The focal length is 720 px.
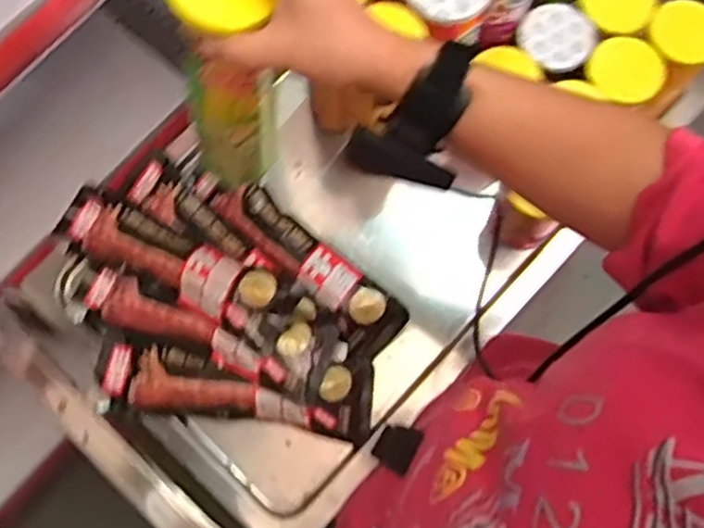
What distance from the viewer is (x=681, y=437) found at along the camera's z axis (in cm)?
24.4

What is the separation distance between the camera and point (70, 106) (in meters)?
0.950

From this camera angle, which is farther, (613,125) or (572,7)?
(572,7)

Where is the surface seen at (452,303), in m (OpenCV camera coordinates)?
(0.164, 0.064, 1.171)

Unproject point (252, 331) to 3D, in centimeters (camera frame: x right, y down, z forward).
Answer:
(-9.5, 6.4, 68.3)

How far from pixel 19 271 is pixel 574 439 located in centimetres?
63.7

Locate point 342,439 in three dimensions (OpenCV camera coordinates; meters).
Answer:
(-0.009, 0.170, 0.692)

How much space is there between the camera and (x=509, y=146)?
0.436 metres

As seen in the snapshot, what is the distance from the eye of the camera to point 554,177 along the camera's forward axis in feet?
1.432

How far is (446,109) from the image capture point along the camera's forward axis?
0.434 m

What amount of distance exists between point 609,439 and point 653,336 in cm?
5.2

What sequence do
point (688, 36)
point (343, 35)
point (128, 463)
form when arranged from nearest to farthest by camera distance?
point (343, 35), point (128, 463), point (688, 36)

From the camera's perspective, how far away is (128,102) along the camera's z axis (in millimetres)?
972

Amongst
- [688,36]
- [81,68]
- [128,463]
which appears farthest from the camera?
[81,68]

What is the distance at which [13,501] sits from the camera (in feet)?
3.817

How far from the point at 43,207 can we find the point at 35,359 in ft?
1.457

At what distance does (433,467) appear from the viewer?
1.216ft

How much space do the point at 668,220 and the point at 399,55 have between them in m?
0.177

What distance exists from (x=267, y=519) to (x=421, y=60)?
463 millimetres

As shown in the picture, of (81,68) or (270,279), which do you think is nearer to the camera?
(270,279)

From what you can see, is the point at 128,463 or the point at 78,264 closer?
the point at 128,463

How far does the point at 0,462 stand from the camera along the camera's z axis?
1.315 m

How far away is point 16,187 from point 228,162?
19.60 inches
